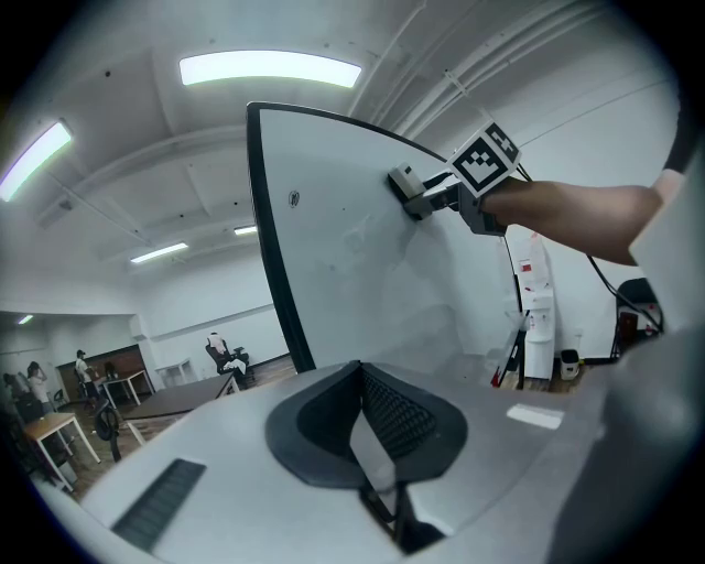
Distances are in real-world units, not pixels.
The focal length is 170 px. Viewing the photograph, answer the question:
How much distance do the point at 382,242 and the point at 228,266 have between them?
15.500 feet

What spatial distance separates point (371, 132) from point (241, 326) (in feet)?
14.967

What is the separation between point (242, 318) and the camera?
11.899 feet

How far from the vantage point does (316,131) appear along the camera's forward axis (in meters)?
0.230

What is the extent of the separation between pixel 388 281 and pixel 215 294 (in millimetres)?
4726

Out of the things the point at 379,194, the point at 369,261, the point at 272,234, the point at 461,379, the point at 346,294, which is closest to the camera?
the point at 272,234

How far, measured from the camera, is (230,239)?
3.580 m

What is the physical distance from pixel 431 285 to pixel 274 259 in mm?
273

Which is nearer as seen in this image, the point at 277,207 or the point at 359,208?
the point at 277,207

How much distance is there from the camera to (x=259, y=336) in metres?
3.723

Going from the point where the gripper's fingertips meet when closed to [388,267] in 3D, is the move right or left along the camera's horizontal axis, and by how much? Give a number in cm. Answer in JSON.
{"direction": "right", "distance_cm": 4.5}

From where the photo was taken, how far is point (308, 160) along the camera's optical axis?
21.5 cm

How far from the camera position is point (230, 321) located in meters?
3.488

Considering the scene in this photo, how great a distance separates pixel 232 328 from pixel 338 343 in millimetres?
4547

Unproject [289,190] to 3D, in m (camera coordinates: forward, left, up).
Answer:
(0.194, 0.085, 0.118)

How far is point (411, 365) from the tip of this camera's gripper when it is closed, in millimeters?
185

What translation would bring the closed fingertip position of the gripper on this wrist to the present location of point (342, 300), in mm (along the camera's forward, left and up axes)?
(98, 23, 29)

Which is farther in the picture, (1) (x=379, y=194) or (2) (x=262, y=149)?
(1) (x=379, y=194)

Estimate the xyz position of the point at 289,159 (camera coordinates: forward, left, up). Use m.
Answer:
(0.199, 0.093, 0.174)

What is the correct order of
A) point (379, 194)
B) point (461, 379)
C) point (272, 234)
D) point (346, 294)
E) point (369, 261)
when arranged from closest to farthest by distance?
1. point (272, 234)
2. point (346, 294)
3. point (369, 261)
4. point (379, 194)
5. point (461, 379)

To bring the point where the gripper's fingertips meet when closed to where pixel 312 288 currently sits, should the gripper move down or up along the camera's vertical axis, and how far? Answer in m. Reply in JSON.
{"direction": "up", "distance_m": 0.045}

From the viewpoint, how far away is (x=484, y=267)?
489 millimetres

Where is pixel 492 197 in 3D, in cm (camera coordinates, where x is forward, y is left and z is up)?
(18.0, -19.5, 11.7)

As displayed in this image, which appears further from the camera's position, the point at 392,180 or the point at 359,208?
the point at 392,180

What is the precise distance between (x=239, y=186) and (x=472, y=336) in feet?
11.643

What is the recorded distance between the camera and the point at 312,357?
178 mm

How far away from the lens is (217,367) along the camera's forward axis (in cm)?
263.6
